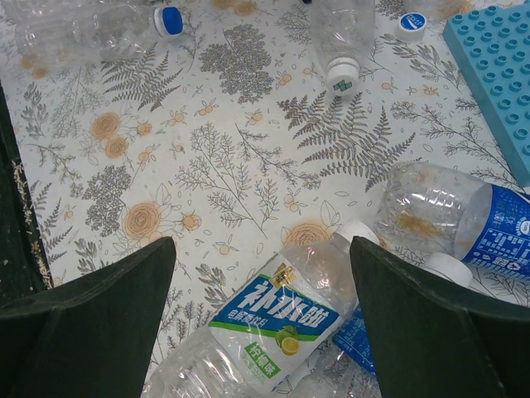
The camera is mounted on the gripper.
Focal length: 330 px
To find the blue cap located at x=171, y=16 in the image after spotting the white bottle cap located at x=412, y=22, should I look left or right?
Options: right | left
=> left
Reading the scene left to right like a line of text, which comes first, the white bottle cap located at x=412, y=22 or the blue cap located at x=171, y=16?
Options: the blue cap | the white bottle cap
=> the blue cap
